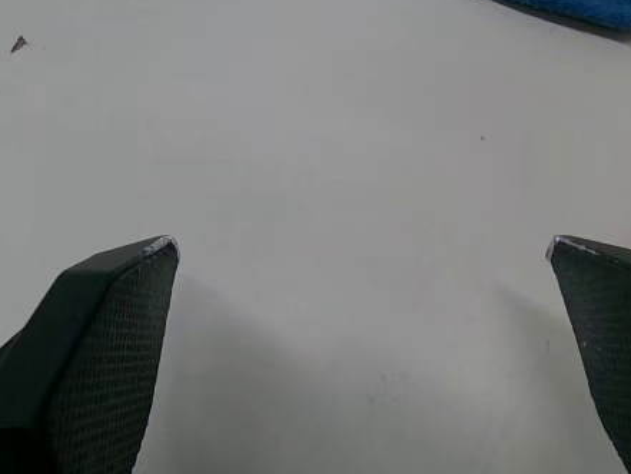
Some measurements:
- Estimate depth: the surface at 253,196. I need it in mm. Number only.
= 139
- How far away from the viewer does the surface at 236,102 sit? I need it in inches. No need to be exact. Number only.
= 6
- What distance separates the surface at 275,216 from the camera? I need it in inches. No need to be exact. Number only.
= 5
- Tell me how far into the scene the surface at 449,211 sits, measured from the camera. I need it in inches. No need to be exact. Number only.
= 6
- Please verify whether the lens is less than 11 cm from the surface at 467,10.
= No
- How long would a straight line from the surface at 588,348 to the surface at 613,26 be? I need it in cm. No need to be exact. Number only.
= 14
